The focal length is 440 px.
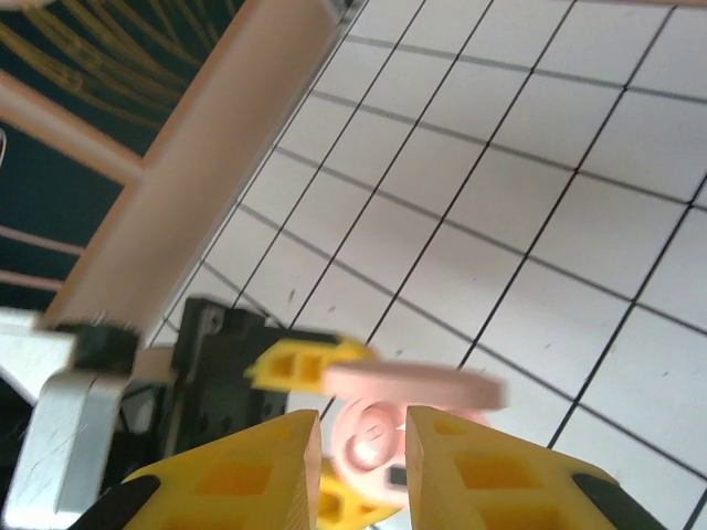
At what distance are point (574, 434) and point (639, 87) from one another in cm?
34.2

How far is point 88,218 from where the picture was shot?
581mm

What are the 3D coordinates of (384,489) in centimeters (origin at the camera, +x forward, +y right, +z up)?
(15.6, 1.1, -7.9)

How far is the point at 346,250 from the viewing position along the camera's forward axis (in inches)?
20.89

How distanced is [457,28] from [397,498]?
580 millimetres

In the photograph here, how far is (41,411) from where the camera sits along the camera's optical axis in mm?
117

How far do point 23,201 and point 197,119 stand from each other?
24.4 centimetres

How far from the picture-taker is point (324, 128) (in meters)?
0.614

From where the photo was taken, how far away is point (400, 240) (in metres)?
0.501

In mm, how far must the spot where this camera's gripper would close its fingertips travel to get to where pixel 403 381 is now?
39

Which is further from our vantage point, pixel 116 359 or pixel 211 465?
pixel 116 359

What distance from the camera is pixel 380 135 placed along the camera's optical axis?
1.850ft

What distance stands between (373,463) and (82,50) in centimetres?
57.4

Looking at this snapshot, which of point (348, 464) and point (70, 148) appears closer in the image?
point (348, 464)

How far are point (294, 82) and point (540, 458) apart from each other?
28.22 inches

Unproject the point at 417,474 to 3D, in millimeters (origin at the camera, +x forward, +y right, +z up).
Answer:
(77, 11, -36)

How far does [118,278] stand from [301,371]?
56.8 centimetres

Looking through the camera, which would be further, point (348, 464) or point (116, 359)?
point (348, 464)

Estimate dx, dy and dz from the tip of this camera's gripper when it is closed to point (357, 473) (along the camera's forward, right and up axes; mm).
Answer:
(66, -1, -40)

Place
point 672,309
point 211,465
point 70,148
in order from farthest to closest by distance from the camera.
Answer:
point 70,148 > point 672,309 > point 211,465

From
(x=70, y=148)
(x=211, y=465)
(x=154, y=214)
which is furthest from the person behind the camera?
(x=154, y=214)

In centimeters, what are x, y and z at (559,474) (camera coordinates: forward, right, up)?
(6.2, 3.0, -3.0)

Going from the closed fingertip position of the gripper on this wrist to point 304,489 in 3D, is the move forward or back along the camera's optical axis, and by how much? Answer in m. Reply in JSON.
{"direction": "back", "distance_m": 0.023}

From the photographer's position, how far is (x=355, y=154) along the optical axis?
0.573 meters

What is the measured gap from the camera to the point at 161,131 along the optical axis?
60.6 centimetres

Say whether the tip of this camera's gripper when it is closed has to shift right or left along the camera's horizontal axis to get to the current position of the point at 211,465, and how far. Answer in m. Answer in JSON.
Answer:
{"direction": "left", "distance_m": 0.025}

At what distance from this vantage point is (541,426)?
1.234 feet
